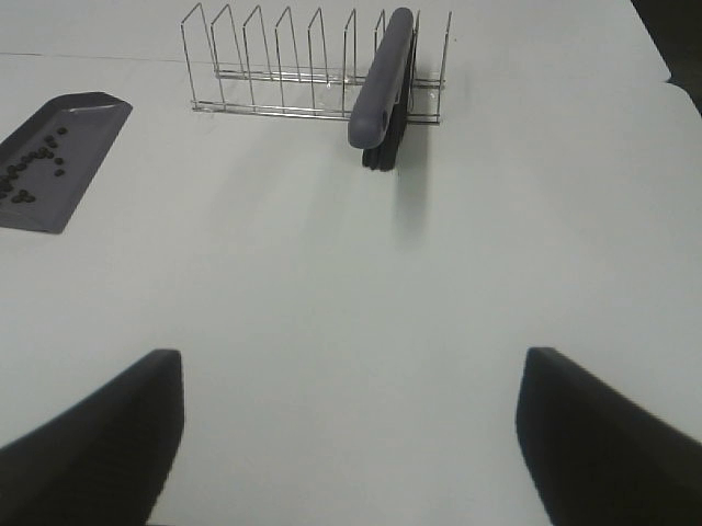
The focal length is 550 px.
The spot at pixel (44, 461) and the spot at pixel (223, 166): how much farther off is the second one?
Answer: 51.5 centimeters
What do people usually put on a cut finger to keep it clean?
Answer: A sticking plaster
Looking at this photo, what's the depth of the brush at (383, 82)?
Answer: 47.8 centimeters
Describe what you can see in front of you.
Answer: I see a pale, slightly shiny tabletop with a metal wire rack at the far side, and a long dark grey object with a black lower part resting against it. To the left is a dark grey tray or dustpan with small dark bean-like pieces on it. Two dark, blurry gripper fingers show at the bottom corners.
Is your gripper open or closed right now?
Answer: Open
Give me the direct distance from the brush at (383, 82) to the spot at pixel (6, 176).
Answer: 40.4 centimeters
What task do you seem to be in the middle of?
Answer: It looks like sweeping up small dark pieces, though I can't be certain.
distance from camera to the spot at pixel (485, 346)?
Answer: 42.9 centimeters
